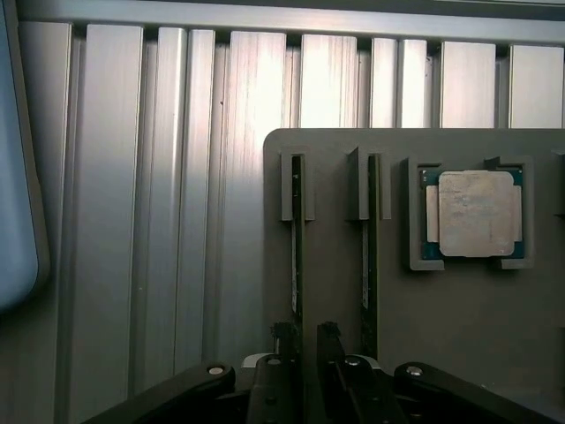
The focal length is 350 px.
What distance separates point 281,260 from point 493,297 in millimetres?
116

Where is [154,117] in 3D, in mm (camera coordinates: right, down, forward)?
(-71, -55, 194)

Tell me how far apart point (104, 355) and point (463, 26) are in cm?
27.4

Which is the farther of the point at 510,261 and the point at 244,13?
the point at 244,13

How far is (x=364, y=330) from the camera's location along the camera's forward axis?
0.178m

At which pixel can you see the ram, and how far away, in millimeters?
[297, 239], 167 millimeters

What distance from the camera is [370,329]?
0.170 metres

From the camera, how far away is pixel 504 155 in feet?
0.582

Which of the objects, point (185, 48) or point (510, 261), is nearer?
point (510, 261)

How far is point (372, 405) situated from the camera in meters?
0.080

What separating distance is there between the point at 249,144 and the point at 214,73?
0.046m

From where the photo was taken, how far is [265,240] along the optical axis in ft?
0.615

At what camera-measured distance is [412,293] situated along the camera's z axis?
0.184 metres

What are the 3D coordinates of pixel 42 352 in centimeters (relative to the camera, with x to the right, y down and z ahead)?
(-13.1, 7.5, 18.8)

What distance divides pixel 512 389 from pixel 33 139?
29.4 centimetres

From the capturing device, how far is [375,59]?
0.197m

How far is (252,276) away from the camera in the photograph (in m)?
0.190
